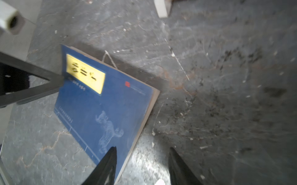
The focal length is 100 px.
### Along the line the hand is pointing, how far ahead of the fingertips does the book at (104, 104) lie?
Approx. 0.065 meters.

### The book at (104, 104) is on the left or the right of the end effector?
Left.

